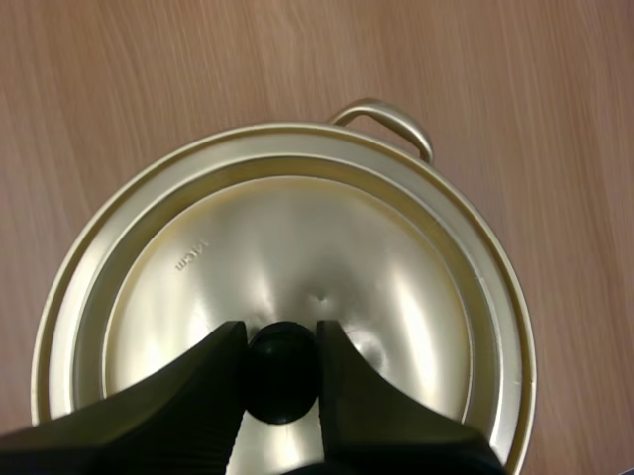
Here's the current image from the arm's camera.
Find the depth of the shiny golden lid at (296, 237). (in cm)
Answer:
Approximately 15cm.
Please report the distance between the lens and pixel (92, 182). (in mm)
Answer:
The camera is 218mm from pixel (92, 182).
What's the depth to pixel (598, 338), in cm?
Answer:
Its depth is about 31cm.
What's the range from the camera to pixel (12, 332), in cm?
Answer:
20cm.
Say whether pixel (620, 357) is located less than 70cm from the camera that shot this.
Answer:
yep
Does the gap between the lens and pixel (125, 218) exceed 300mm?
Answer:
nope
